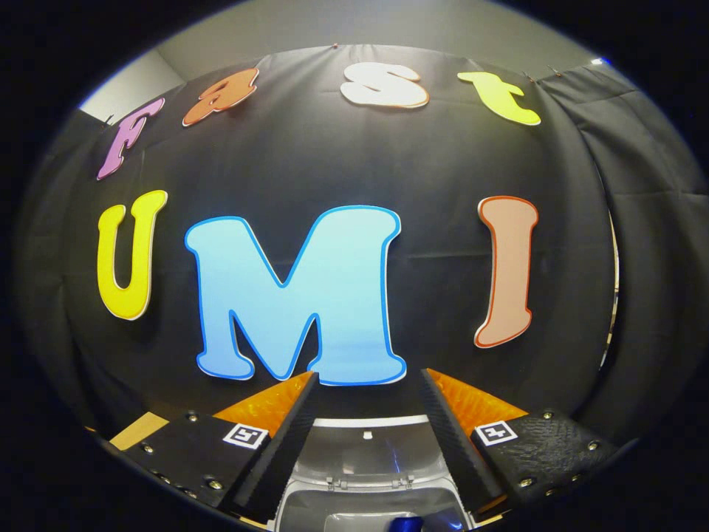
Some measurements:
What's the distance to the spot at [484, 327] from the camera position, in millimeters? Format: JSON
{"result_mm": 332}
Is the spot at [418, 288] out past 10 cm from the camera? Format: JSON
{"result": true}
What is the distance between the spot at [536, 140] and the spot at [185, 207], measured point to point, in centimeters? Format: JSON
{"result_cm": 75.3}
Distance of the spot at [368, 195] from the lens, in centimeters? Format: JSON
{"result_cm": 33.0}
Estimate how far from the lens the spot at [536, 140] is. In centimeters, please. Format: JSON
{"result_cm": 34.4}
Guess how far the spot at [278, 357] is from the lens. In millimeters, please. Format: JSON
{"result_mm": 306}
